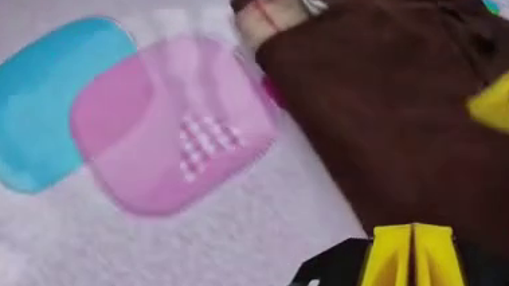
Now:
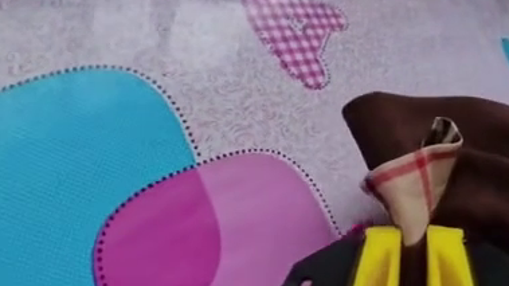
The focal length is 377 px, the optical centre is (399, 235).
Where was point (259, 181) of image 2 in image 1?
[184, 52]
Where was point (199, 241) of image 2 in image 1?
[136, 93]
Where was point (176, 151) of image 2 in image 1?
[123, 49]
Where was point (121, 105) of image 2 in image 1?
[88, 36]
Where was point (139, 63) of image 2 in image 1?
[99, 13]
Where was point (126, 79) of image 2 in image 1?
[92, 23]
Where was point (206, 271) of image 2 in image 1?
[140, 111]
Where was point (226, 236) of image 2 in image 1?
[156, 88]
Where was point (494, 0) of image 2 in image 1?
out of view
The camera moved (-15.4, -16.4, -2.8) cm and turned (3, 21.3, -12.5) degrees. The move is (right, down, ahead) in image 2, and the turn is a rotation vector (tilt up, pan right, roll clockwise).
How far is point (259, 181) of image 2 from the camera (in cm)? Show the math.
Same point in image 1: (184, 52)
Lens distortion: too large to triangulate
Depth by eye ~ 24.0 cm
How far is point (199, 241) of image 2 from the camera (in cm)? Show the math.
Same point in image 1: (136, 93)
Lens distortion: too large to triangulate
Depth by eye ~ 20.2 cm
